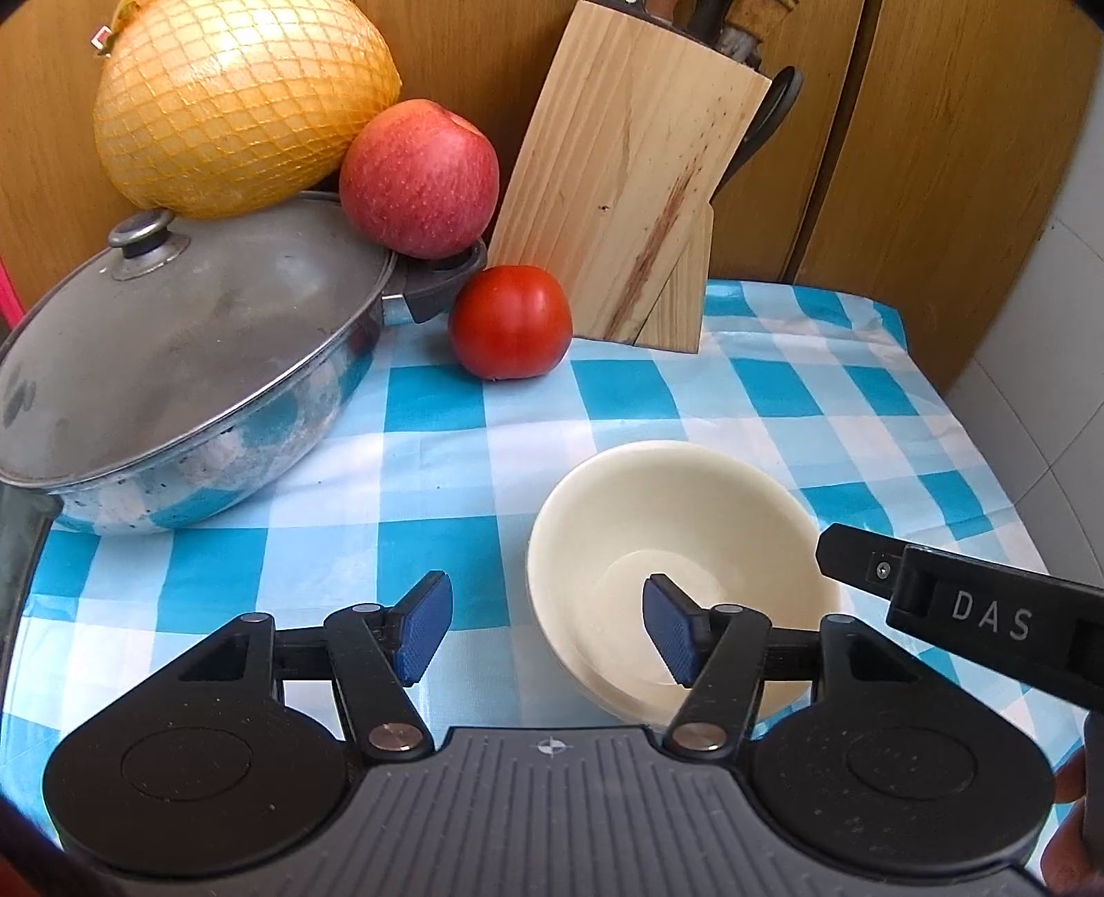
If the netted pomelo is struck on the side facing away from the wooden knife block at 642,116, which way does it get knocked from the camera's view, left or right?
Right
With +z pointing forward from the camera, does the tomato at 511,316 have the lesser z coordinate compared with the netted pomelo?
No
Which of the netted pomelo or the tomato at 511,316 does not have the other one to its right, from the camera's view?
The tomato
Suppose two grippers wait at opposite side edges of the image. Which one, right or left, has the shorter reach to the steel pot at 193,359?
Left
